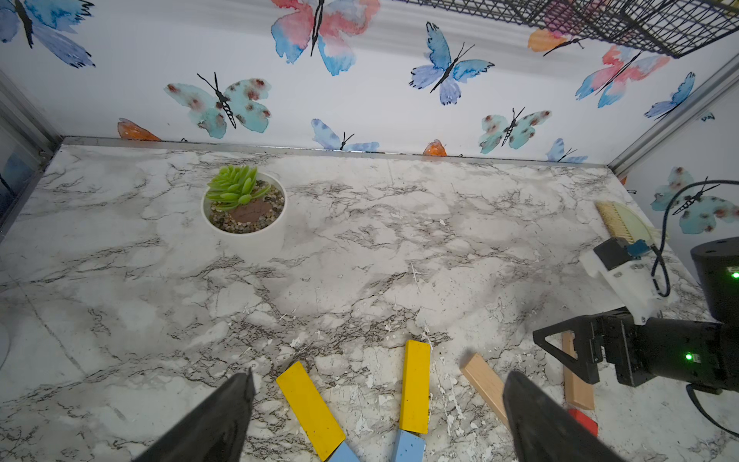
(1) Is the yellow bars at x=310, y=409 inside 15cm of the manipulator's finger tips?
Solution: no
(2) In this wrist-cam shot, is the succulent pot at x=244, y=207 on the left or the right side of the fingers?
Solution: Confirmed: left.
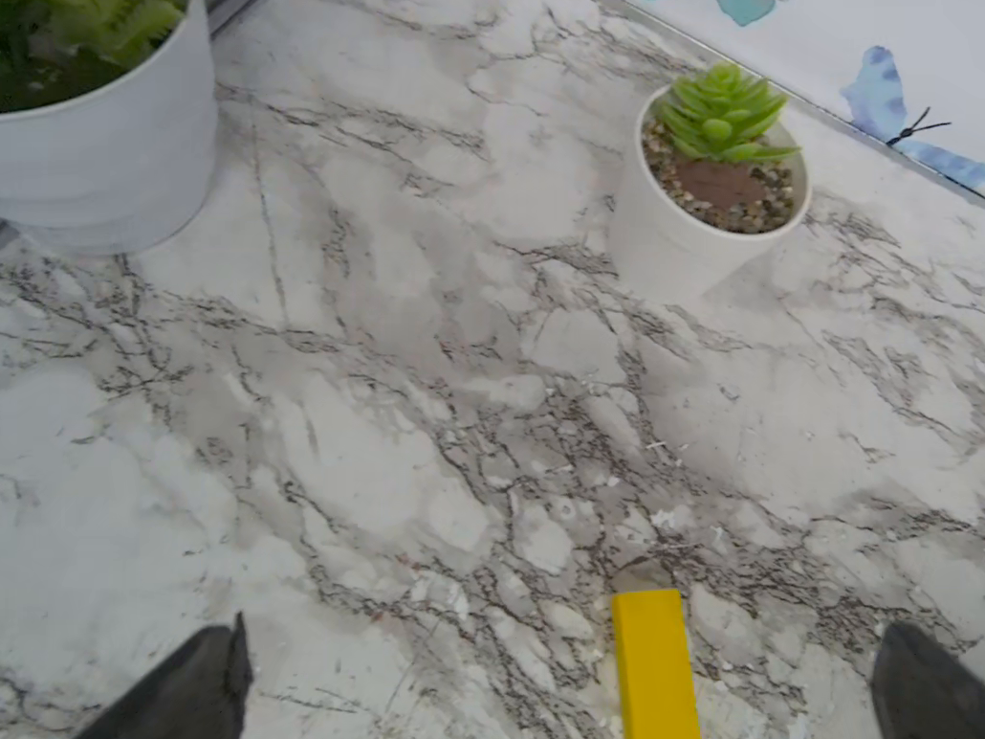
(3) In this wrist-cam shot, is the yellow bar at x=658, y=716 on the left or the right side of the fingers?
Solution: Confirmed: right.
